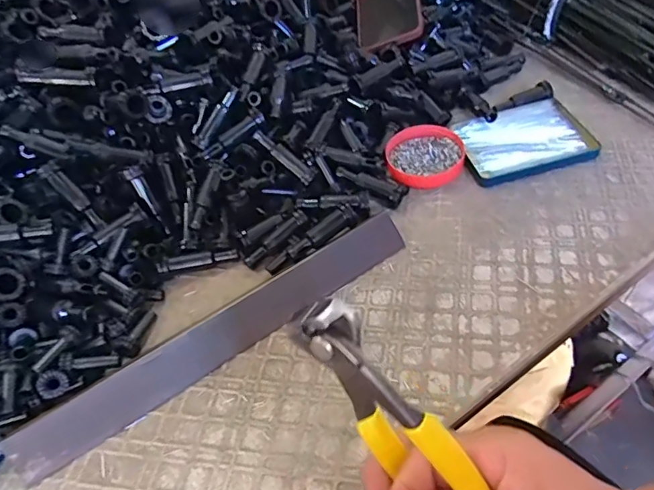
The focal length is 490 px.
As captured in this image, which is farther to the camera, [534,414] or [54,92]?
[534,414]

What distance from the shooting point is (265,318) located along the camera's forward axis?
15.72 inches

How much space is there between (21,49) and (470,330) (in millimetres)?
493

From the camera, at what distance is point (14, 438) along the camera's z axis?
35.0 cm

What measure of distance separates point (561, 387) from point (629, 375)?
0.452 feet

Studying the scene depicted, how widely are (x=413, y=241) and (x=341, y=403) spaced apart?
158 millimetres

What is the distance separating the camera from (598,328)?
113.7 cm

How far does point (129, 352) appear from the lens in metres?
0.394

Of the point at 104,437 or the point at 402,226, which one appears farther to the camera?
the point at 402,226

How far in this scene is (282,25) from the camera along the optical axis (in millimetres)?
605

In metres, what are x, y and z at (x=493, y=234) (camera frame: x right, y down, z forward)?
(0.149, -0.009, 0.422)

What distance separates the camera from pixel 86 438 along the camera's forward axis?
362 mm

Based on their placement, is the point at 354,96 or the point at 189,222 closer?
the point at 189,222

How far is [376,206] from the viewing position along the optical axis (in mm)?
472

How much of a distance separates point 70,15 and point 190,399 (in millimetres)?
398

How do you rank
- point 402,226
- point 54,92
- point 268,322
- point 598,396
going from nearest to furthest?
point 268,322 → point 402,226 → point 54,92 → point 598,396

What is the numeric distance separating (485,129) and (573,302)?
24.6 cm

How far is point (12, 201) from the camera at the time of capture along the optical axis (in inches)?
17.18

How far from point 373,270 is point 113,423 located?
0.734 feet

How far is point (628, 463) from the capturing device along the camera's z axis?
0.986 meters

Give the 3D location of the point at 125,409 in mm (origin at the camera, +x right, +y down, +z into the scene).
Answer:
(-142, 118, 370)

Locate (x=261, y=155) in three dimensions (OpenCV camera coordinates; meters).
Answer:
(-0.058, -0.083, 0.464)

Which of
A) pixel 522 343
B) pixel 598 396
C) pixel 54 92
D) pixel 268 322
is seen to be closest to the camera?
pixel 522 343
